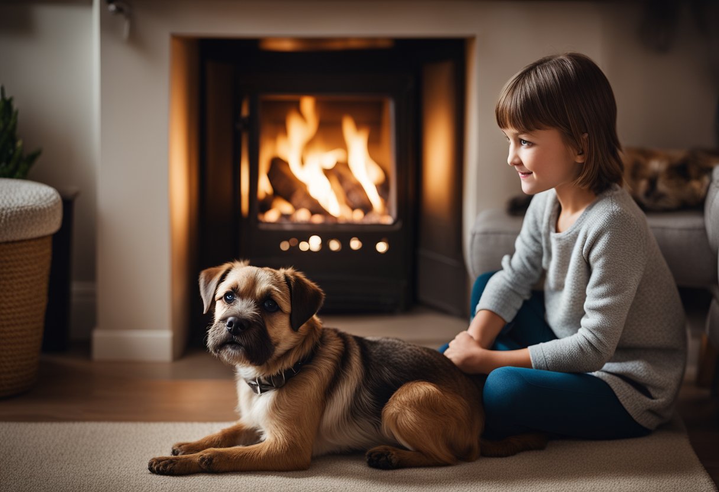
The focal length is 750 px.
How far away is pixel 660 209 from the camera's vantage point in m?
2.44

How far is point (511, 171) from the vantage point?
8.79ft

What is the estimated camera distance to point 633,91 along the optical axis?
287cm

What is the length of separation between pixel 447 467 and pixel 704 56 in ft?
6.66

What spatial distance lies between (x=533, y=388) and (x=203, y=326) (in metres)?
1.58

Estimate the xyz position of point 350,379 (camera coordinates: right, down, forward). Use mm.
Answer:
(-20, 312, 1744)

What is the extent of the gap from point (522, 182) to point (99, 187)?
1492 millimetres

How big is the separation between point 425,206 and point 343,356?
1.50m

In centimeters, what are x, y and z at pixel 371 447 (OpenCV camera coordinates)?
(3, 48, 179)

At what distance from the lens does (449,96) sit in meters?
2.91

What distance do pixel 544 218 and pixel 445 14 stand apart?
1.00 metres

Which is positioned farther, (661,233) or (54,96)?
(54,96)

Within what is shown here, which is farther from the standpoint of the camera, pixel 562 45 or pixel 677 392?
pixel 562 45

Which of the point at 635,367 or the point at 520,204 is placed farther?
the point at 520,204

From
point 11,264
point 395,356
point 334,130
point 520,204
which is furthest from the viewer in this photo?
point 334,130

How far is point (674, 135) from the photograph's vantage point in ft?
9.51

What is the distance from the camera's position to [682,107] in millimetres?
2895

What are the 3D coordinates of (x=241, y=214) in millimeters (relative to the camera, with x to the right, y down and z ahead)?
(-472, -124, 2996)

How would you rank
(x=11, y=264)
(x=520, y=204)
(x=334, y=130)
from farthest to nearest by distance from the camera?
1. (x=334, y=130)
2. (x=520, y=204)
3. (x=11, y=264)

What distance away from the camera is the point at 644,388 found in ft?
6.09

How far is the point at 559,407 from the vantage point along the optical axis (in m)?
1.79

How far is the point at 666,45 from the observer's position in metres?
2.86

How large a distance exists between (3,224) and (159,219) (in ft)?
1.91
